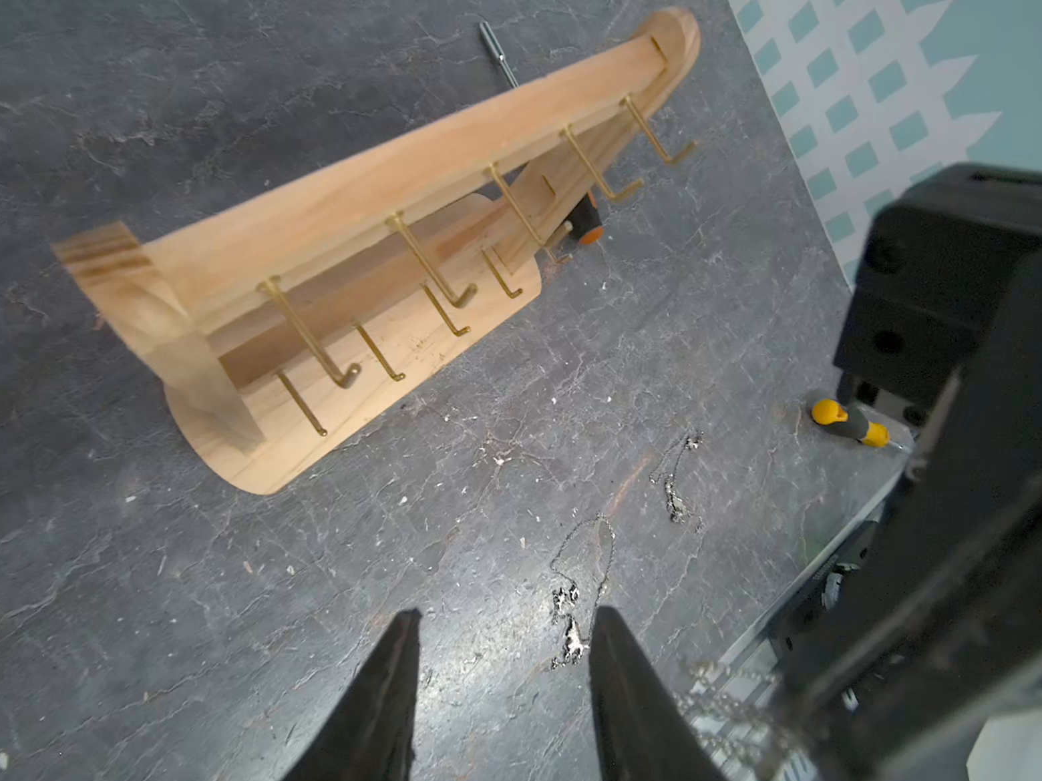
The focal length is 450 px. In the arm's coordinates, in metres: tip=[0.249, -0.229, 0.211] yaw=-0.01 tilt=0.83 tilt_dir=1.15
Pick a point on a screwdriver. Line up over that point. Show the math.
Screwdriver: pixel (586, 235)
Going straight down, the gripper lands at: (372, 566)
Offset right in the picture: about 0.149 m
Offset up in the picture: about 0.234 m
Picture right, in the arm's axes = (cos(yaw), sin(yaw)) = (cos(-0.01), sin(-0.01)) = (1.000, -0.010)
Picture up, in the arm's axes = (-sin(yaw), cos(yaw)) = (0.010, 1.000)
Move = offset right * picture right + offset up * picture up = 0.149 * (1.000, -0.010) + 0.234 * (0.010, 1.000) = (0.151, 0.233) m
New position = tip + move = (0.249, -0.229) + (0.151, 0.233) = (0.400, 0.004) m
Length of the move = sqrt(0.151^2 + 0.233^2) = 0.278 m
Already lined up (within 0.02 m)? 0.278 >= 0.02, so no
